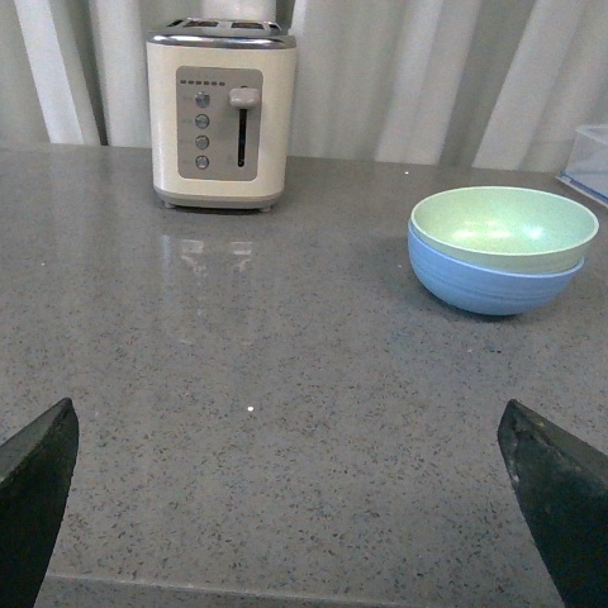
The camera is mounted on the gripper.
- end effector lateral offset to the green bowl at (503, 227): 0.236 meters to the right
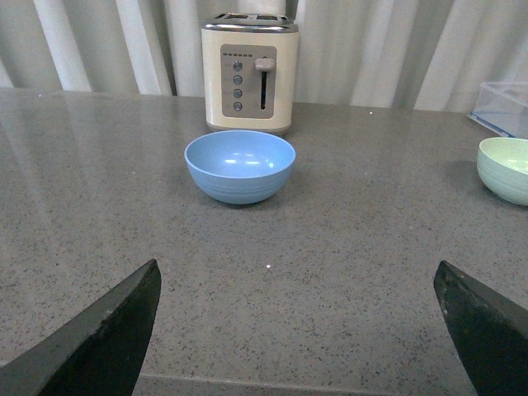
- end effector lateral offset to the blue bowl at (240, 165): 0.041 meters to the left
